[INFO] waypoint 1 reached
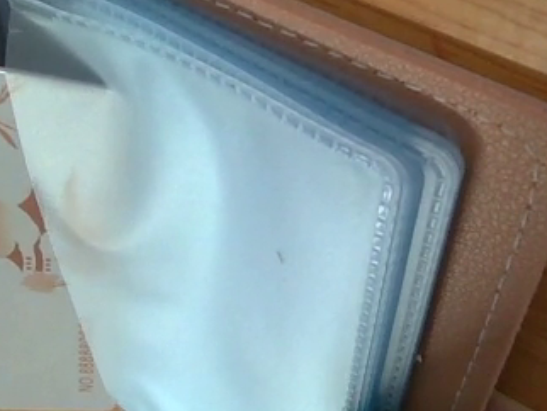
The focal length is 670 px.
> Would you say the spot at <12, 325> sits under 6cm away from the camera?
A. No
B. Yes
A
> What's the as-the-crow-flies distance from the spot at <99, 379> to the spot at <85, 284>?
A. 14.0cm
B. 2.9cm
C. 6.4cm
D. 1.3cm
B
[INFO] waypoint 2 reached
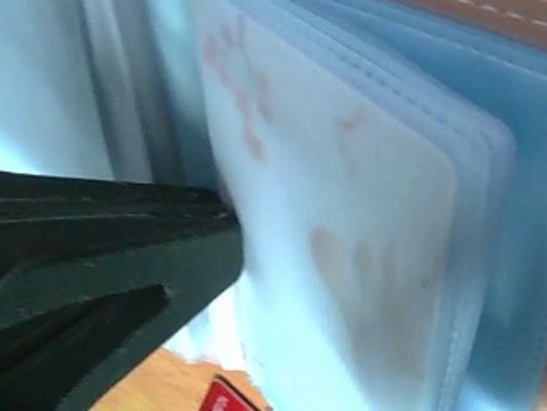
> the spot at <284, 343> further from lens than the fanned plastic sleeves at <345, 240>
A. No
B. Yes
B
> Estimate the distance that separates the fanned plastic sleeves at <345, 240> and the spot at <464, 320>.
1.9cm
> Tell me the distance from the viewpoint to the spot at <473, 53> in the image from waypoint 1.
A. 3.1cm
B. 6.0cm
B
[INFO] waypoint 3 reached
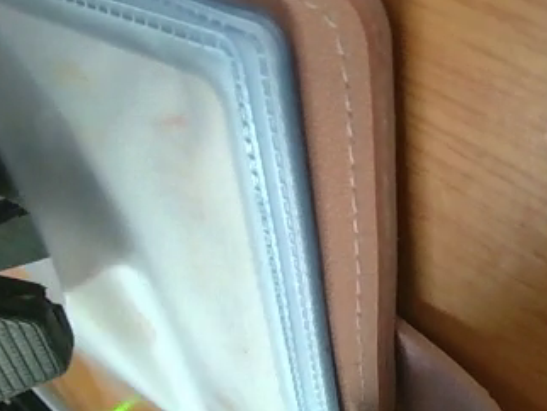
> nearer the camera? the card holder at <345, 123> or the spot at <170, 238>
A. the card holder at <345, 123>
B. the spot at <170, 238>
A
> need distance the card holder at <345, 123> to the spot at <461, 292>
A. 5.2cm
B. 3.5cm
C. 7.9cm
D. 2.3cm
D
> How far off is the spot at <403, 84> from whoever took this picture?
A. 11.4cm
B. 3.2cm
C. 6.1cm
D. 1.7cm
C
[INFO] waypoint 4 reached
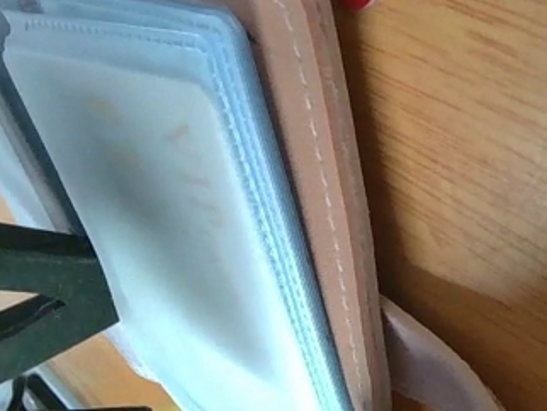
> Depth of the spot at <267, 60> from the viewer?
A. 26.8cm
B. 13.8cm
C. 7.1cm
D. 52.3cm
C
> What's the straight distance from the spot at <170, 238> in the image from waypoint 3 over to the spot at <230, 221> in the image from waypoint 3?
1.9cm
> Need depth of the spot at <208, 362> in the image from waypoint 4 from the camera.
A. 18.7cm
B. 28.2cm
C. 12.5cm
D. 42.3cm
C
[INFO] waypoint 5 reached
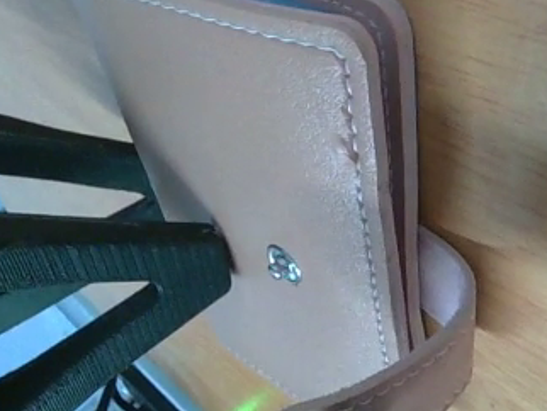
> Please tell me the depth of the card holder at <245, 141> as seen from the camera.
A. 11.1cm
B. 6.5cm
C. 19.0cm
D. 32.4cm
A
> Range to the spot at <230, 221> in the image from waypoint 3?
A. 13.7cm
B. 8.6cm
B
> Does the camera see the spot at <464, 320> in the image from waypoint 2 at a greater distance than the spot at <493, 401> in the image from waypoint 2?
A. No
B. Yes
A
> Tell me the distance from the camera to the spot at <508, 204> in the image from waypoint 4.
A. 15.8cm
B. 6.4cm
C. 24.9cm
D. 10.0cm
B
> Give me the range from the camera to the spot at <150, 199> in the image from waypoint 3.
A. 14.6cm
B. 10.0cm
B
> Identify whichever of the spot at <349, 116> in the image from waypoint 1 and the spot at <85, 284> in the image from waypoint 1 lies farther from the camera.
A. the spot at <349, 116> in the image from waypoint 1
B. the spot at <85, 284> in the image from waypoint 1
B
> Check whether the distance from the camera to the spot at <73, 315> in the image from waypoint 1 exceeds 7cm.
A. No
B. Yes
B
